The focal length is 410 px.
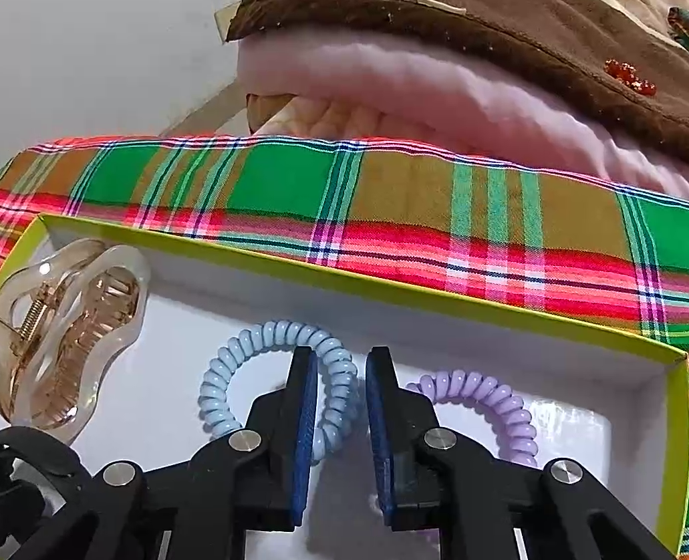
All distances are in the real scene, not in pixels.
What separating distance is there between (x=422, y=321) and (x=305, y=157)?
0.109 m

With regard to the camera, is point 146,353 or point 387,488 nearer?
point 387,488

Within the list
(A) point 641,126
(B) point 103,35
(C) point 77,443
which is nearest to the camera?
(C) point 77,443

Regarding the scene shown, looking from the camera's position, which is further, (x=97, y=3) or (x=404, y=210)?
(x=97, y=3)

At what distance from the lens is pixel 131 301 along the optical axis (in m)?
0.155

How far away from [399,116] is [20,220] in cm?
29.1

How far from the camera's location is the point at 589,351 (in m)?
0.110

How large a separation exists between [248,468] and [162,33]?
40.22 inches

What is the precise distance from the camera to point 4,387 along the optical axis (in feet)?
0.366

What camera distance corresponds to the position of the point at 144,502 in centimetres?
6.4

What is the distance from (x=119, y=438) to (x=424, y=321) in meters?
0.122

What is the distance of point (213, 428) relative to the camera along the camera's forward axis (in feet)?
0.430

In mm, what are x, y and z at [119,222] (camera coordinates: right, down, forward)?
(-120, -30, 195)

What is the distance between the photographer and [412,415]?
9.2cm

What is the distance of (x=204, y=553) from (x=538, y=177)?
18.7cm

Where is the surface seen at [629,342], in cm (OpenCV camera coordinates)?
(8.5, 2.0, 10.1)

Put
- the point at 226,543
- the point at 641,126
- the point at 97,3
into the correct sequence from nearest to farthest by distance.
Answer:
1. the point at 226,543
2. the point at 641,126
3. the point at 97,3

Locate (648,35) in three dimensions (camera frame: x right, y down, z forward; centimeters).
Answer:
(34.6, -26.7, 30.5)

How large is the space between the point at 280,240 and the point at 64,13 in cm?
84.0

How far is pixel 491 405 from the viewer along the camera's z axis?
12.1 centimetres

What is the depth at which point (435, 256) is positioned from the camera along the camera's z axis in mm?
159

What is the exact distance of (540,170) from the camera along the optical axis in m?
0.177

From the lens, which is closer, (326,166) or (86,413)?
(86,413)
